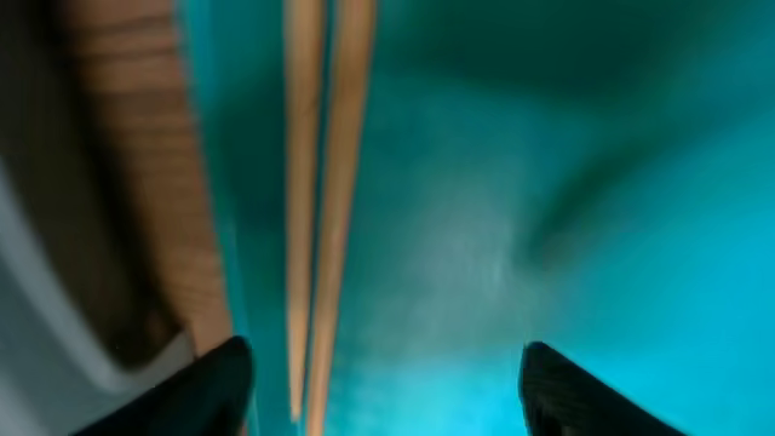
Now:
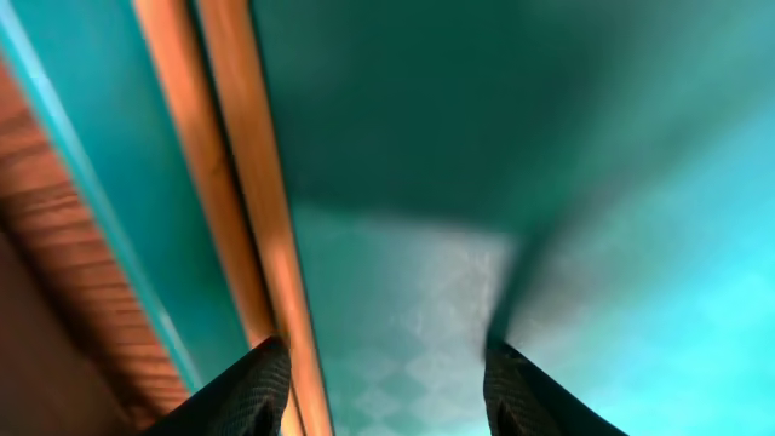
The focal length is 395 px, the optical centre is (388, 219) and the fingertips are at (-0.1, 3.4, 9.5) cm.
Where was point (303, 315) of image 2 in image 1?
[342, 245]
